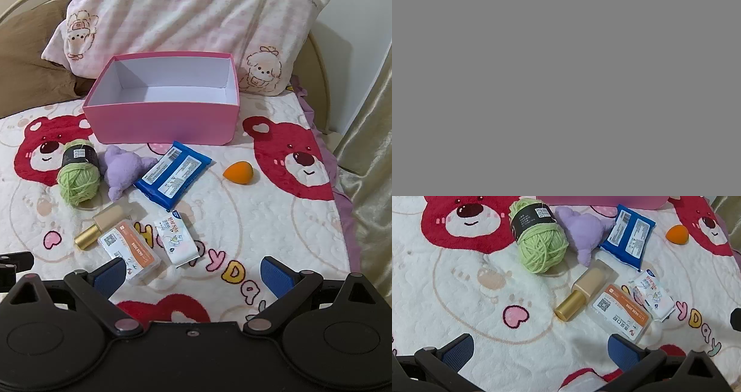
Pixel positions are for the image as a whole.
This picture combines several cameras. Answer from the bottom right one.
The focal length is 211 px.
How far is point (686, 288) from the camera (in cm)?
32.3
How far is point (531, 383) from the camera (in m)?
0.270
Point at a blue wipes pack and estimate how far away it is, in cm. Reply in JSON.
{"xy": [629, 235], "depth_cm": 35.1}
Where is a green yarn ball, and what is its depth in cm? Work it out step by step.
Pixel: (539, 237)
Edge pixels: (516, 241), (560, 226)
Apparent span = sqrt((560 - 516)^2 + (241 - 226)^2) = 46 px
Real span ≈ 6.8 cm
Distance from the camera = focal length * real span / apparent span = 211 * 6.8 / 46 = 31.2 cm
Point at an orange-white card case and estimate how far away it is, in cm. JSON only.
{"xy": [620, 313], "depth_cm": 28.1}
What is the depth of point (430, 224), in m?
0.375
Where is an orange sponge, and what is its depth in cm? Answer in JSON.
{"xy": [677, 233], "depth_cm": 34.4}
